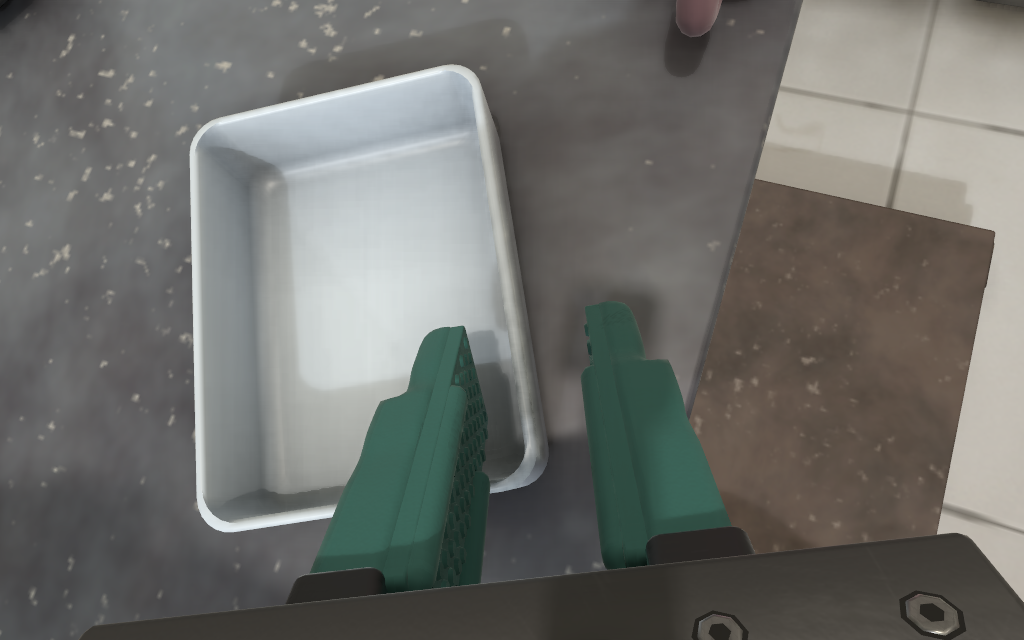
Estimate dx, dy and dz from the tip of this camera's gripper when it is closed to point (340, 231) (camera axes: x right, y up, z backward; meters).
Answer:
(-0.063, 0.041, -0.055)

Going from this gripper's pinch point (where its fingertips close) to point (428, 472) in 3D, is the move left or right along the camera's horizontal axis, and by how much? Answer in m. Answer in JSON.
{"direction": "left", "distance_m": 0.019}

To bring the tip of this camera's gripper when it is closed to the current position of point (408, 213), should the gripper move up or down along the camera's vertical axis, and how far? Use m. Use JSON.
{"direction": "up", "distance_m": 0.046}

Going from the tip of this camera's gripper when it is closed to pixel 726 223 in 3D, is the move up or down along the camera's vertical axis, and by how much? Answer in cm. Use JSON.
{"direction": "up", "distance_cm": 4.1}

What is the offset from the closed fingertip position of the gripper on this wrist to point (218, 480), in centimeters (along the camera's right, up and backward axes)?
(-8.4, -3.2, -1.4)

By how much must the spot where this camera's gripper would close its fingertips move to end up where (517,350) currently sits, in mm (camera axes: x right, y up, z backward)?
(-4, 3, -4)

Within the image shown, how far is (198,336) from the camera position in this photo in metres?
0.172

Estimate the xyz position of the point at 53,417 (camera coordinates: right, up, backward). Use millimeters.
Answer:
(-156, -33, -212)

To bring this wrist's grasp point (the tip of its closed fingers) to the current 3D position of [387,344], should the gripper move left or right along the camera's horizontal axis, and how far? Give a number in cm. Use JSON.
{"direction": "left", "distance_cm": 4.5}

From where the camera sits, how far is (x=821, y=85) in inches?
27.58

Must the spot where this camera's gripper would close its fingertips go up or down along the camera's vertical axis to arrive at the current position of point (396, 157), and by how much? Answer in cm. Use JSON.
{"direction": "up", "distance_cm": 6.6}

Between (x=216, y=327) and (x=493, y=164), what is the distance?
0.092 metres

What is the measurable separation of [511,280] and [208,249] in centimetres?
9.1

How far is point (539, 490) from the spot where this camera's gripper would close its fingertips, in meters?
0.049

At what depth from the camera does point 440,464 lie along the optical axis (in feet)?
0.337

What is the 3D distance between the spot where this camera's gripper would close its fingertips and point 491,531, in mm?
59

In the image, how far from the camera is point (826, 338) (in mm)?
562

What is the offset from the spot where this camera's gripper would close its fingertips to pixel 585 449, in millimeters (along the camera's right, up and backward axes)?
(16, -27, -30)

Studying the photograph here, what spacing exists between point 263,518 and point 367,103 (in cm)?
12.0

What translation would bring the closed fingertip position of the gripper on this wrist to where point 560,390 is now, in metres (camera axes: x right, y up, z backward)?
(0.009, -0.010, -0.035)
